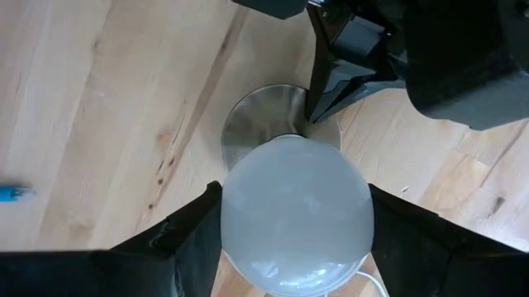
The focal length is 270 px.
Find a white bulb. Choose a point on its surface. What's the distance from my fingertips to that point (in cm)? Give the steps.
Where the fingertips would meet: at (294, 196), depth ≈ 10.9 cm
White bulb: at (296, 217), depth ≈ 8.8 cm
Forward = object depth − fingertip depth = 8.8 − 10.9 = -2.1 cm
Right of the fingertips ≈ -0.1 cm
Down from the fingertips ≈ 0.4 cm
Straight-line distance = √(forward² + right² + down²) = √((-2.1)² + (-0.1)² + 0.4²) = 2.1 cm
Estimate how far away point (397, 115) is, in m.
0.232
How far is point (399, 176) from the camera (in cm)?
24.3
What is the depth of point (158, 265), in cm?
5.3
